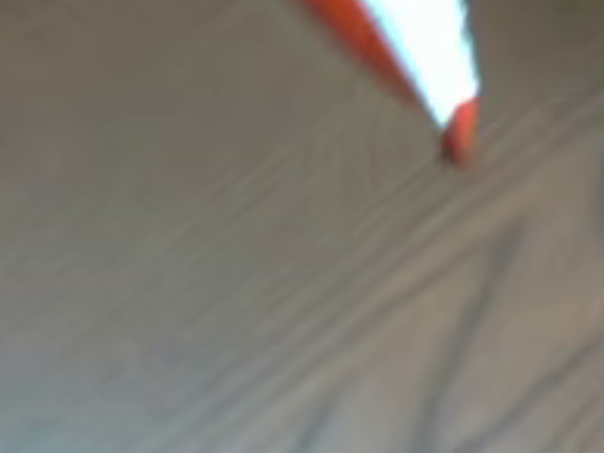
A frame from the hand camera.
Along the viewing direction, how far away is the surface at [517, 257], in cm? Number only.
42.9
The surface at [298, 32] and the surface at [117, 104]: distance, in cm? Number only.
7.9
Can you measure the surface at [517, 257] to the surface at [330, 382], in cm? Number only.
10.1
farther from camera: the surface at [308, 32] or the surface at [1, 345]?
surface at [308, 32]
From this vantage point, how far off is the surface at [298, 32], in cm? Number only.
39.4
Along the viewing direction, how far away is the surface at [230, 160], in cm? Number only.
37.8
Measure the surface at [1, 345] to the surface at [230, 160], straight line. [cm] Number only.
10.1
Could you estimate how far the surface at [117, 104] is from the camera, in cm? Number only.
36.2
